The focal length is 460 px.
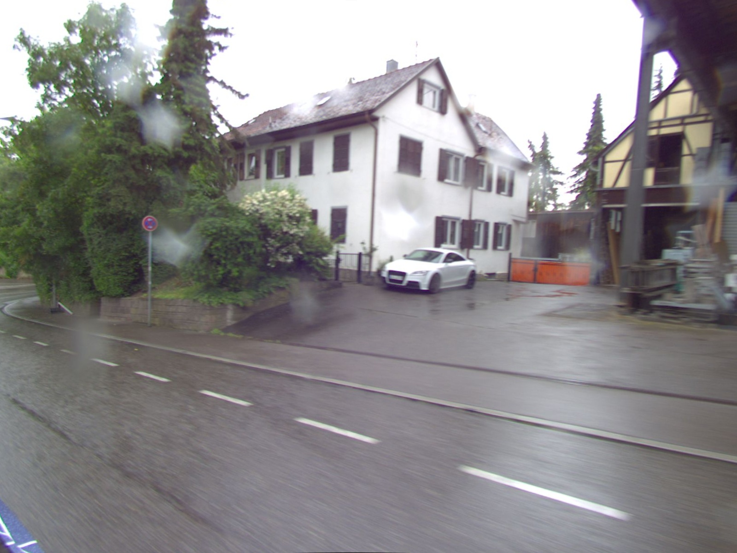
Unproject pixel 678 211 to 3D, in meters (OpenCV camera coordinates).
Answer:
(18.56, -3.76, 28.08)

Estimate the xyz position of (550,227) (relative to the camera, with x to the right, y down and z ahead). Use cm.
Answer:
(1194, -312, 3060)

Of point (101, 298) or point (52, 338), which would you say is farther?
point (101, 298)

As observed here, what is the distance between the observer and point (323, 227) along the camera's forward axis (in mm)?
14386

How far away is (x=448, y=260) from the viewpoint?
15.0 meters

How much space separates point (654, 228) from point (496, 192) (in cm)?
1140

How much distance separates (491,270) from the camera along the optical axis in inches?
876

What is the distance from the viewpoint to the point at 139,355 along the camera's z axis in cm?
1381

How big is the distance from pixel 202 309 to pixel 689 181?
18579mm

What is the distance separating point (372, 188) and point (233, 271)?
6173 mm

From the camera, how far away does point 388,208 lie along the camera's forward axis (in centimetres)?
1631

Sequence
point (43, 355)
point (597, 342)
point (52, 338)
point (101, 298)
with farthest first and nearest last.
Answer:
point (101, 298) > point (52, 338) > point (43, 355) > point (597, 342)

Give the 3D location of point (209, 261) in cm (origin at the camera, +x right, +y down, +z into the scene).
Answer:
(-403, -38, 1150)

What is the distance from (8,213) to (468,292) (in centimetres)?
1807

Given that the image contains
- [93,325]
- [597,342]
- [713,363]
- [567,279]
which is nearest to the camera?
[713,363]

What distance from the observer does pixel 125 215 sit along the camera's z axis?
1615 cm

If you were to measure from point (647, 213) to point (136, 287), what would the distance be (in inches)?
1065

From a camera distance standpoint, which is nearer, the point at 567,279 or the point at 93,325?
the point at 93,325

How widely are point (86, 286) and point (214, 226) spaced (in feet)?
30.8

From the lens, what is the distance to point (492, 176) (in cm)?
2163

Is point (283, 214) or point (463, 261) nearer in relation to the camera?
point (283, 214)

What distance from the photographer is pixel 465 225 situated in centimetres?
1998

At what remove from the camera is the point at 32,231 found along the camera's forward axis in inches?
655
